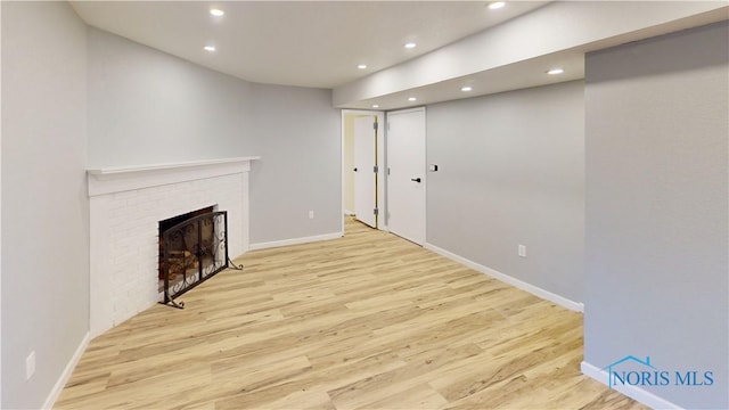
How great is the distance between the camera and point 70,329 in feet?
7.93

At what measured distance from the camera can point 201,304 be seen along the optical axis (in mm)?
3490

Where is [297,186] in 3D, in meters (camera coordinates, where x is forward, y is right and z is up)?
(5.68, -1.00, 0.28)

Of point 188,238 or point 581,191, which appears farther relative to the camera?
point 188,238

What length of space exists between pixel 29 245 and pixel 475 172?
3.96 meters

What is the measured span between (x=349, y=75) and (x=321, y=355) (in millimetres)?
3253

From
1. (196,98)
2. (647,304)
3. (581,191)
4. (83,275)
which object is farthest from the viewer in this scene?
(196,98)

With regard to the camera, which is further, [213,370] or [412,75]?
[412,75]

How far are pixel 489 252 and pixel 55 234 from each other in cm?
387

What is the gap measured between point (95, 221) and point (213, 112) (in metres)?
1.98

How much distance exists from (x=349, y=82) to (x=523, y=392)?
4081 millimetres

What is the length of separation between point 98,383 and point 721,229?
11.4 feet

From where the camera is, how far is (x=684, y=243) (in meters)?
1.92

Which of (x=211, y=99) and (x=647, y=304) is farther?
(x=211, y=99)

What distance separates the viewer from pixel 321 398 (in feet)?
7.20

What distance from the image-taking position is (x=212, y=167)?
14.1 feet

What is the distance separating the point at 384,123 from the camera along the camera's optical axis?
6316 mm

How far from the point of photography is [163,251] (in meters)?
3.51

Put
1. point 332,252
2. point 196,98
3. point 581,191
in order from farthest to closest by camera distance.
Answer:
point 332,252, point 196,98, point 581,191

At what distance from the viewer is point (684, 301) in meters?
1.94

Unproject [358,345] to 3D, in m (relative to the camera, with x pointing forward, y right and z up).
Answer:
(2.78, -0.05, -1.03)

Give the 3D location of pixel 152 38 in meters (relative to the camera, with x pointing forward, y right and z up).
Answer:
(3.04, -1.70, 1.34)

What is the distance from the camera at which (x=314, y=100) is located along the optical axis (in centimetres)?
564
